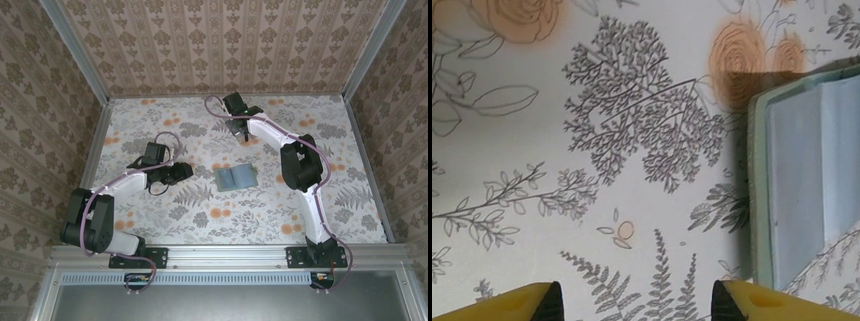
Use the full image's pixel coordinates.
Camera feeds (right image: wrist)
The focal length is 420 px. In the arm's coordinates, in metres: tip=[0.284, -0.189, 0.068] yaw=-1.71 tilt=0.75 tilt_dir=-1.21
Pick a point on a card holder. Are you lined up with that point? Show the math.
Card holder: at (814, 179)
Where the gripper would land, going straight down: (530, 238)
Error right in the image ≈ 0.158 m
Error up in the image ≈ 0.000 m
Image right, in the arm's axes = (cos(yaw), sin(yaw)) = (cos(-1.71), sin(-1.71)) = (-0.139, -0.990)
Image up, in the arm's axes = (-sin(yaw), cos(yaw)) = (0.990, -0.139)
Move = error right × image right + error up × image up = 0.158 × (-0.139, -0.990) + 0.000 × (0.990, -0.139) = (-0.022, -0.156) m
Goal = tip + move = (0.284, -0.189) + (-0.022, -0.156) = (0.262, -0.345) m
Distance to move = √((-0.022)² + (-0.156)²) = 0.158 m
Lined up (within 0.02 m)? 0.158 ≥ 0.02, so no
